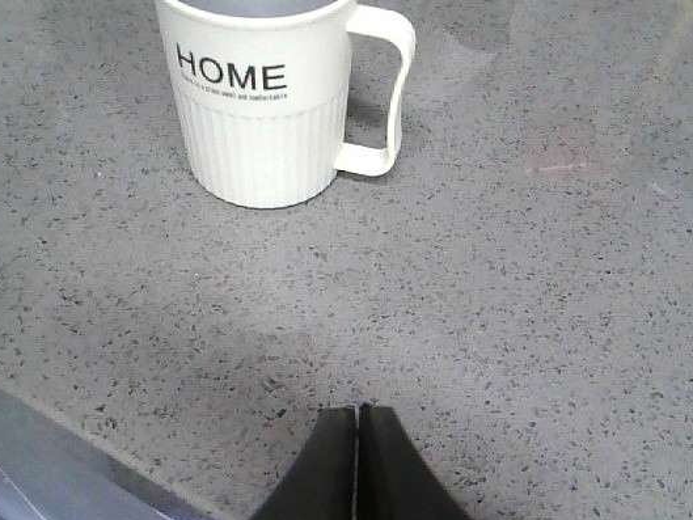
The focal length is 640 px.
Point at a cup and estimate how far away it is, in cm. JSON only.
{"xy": [258, 66], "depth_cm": 25.0}
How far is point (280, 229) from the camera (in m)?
0.30
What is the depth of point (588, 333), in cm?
27.7
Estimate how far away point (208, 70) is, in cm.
25.5
